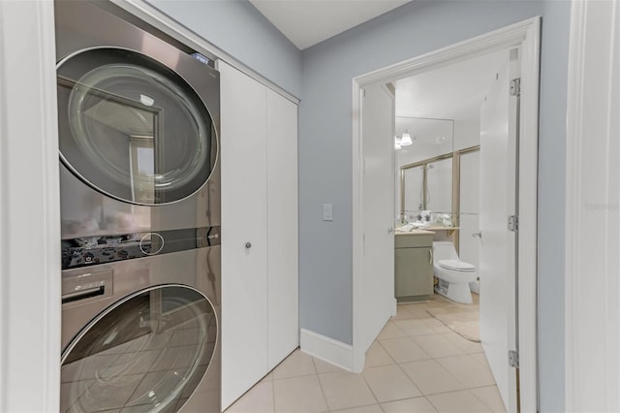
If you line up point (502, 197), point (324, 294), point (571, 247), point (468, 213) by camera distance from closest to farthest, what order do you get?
point (571, 247) → point (502, 197) → point (324, 294) → point (468, 213)

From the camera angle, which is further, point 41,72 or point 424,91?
point 424,91

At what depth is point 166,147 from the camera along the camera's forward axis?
0.98 m

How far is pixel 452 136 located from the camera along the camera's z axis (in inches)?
139

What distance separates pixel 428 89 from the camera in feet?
8.41

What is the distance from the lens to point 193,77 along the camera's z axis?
107 cm

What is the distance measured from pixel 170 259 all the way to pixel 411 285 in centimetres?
267

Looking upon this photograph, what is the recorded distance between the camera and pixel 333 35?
5.49 feet

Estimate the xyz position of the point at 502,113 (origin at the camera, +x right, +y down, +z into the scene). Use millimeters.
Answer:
(1173, -564, 1422)

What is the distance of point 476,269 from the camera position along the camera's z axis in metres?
2.82

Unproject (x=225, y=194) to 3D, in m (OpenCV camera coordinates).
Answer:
(-0.46, -0.07, 1.26)

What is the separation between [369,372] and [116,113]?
6.65ft

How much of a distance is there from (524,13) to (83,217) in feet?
6.61

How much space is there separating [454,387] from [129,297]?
1.90m

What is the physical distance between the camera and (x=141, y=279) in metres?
0.90

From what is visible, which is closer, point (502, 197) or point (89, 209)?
point (89, 209)

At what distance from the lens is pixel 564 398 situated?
864mm

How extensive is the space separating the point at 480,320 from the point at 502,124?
154cm

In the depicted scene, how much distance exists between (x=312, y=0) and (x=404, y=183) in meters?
3.28

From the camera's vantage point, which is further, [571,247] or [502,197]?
[502,197]

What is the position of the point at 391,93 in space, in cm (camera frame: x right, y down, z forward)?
(85, -118, 243)

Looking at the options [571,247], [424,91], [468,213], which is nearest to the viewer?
[571,247]

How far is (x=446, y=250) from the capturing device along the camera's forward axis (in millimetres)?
3350
